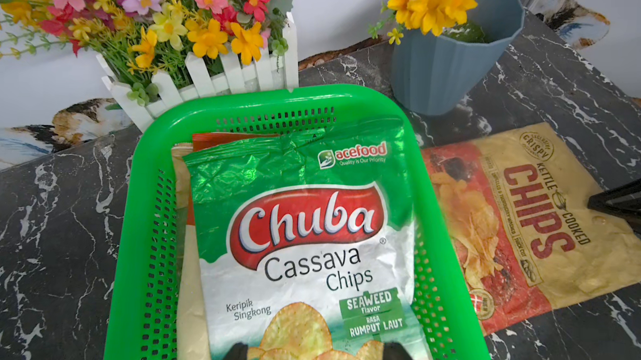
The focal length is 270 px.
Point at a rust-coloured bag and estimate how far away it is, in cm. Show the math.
Position in the image: (546, 254)
Opposite edges: (513, 130), (573, 303)
Apparent size = √((573 - 513)² + (303 - 130)²) = 183 px
Actual size ≈ 21.4 cm
Distance = focal length · actual size / apparent size = 270 · 21.4 / 183 = 31.6 cm
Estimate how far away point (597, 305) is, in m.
0.302
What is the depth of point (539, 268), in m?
0.309
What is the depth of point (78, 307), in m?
0.288
